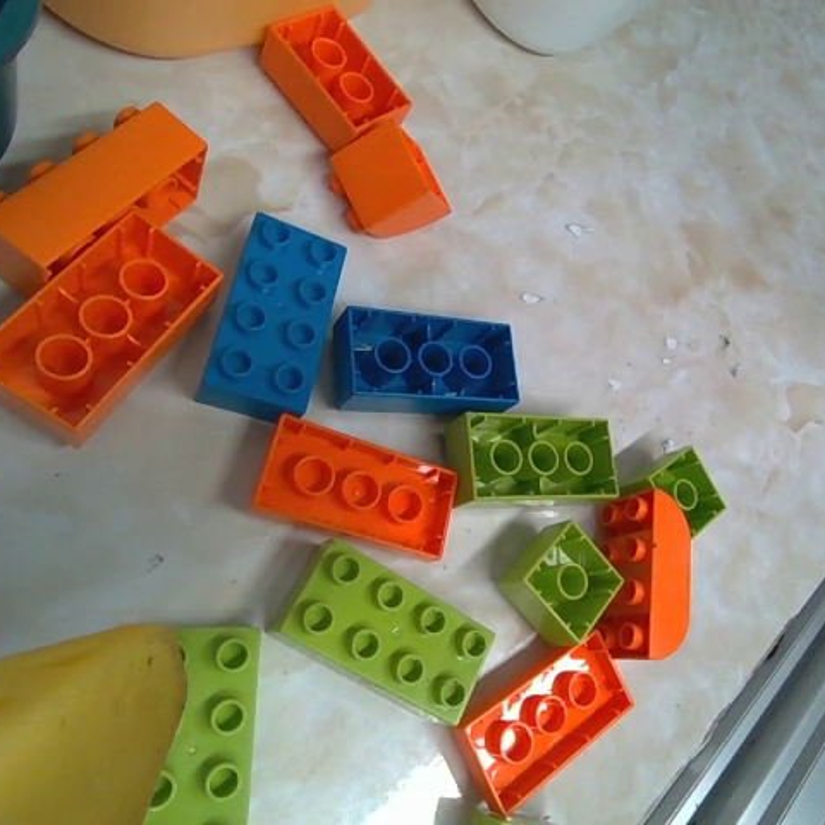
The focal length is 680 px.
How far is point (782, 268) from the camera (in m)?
0.407
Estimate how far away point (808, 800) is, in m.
0.298
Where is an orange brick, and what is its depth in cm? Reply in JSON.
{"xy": [547, 722], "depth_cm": 23.7}
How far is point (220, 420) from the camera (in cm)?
21.7
